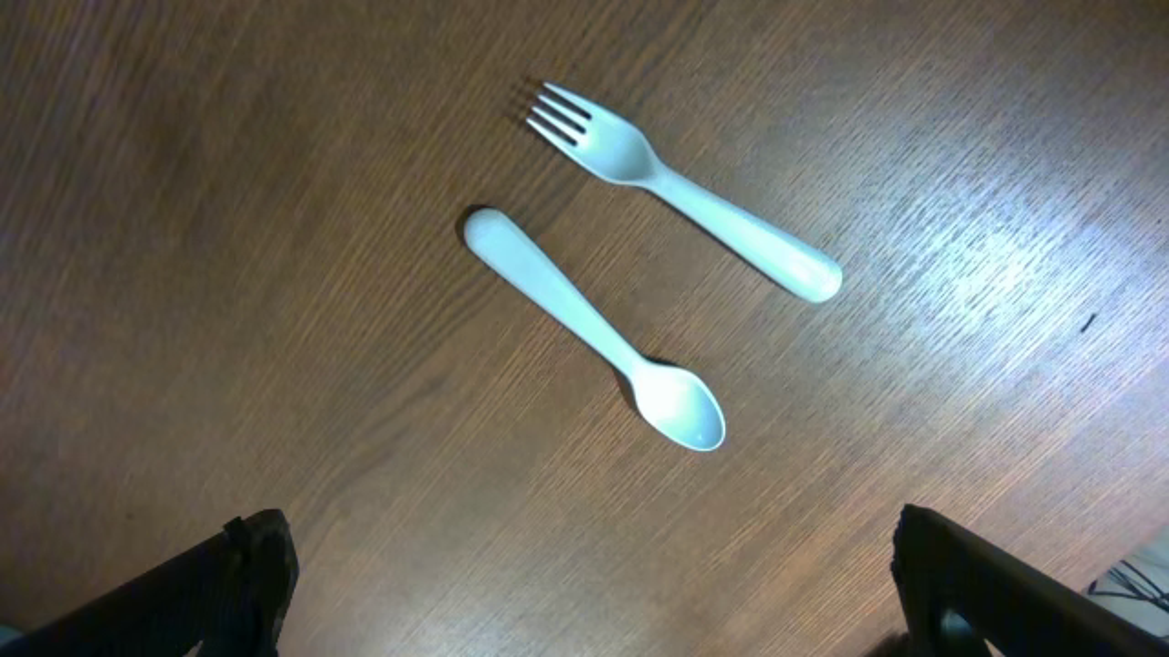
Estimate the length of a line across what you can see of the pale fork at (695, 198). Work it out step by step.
Real size ~ 15.9 cm
Endpoints: (535, 102), (839, 284)
Size in pixels = sqrt((839 - 535)**2 + (284 - 102)**2) = 354 px
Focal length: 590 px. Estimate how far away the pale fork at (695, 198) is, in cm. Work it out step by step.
Distance from the camera = focal length * real size / size in pixels = 590 * 15.9 / 354 = 26.5 cm
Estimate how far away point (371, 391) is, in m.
0.294
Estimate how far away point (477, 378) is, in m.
0.293
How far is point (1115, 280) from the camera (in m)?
0.282
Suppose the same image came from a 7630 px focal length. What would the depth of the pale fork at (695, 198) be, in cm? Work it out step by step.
Distance from the camera = focal length * real size / size in pixels = 7630 * 15.9 / 354 = 342.7 cm
